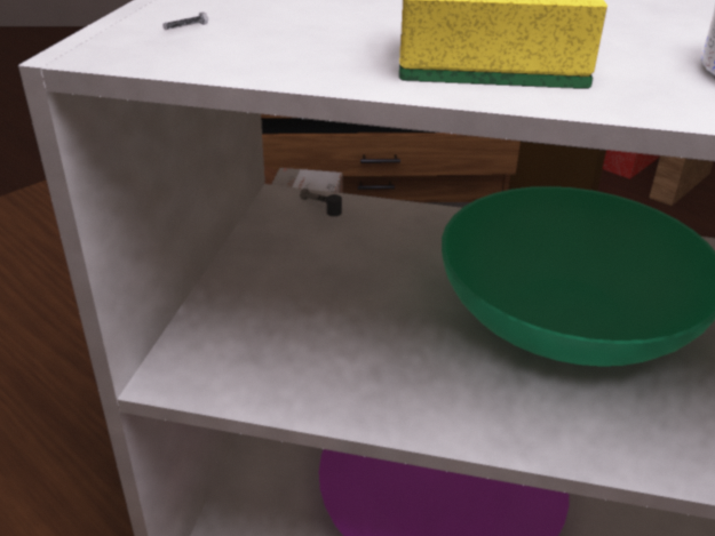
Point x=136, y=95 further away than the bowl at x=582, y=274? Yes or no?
no
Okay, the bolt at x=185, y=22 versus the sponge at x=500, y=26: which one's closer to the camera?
sponge
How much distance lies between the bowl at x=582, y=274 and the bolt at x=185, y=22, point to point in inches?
14.1
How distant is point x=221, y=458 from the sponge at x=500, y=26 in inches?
20.0
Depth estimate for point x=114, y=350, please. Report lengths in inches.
18.2
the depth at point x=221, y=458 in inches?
27.6
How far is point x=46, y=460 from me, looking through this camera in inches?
28.6
